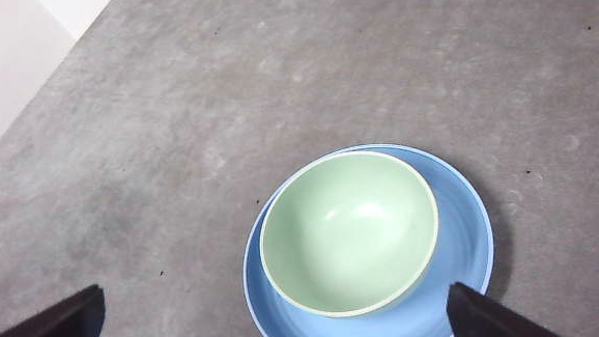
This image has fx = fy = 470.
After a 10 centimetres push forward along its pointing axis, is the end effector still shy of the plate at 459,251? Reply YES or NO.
YES
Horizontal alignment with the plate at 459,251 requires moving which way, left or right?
right
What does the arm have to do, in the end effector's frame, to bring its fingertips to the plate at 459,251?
right by 13.9 centimetres, then down by 10.2 centimetres, then forward by 20.9 centimetres
